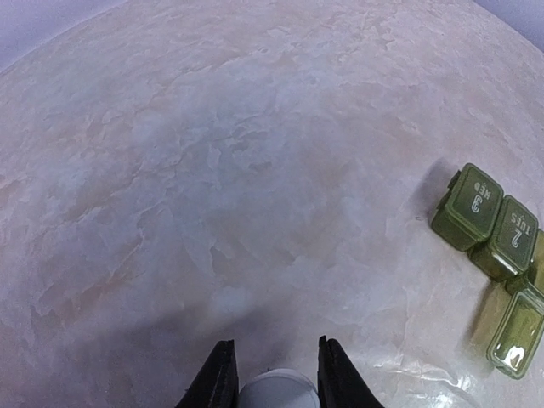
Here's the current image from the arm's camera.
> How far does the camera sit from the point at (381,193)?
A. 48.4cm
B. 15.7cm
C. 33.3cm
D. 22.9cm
B.
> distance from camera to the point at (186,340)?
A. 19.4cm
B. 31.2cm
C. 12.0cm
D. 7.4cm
C.
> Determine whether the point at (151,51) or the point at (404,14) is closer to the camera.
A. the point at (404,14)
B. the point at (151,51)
B.
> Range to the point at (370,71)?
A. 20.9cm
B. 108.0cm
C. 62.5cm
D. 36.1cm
A.
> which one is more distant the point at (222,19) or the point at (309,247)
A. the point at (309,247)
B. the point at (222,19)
B.
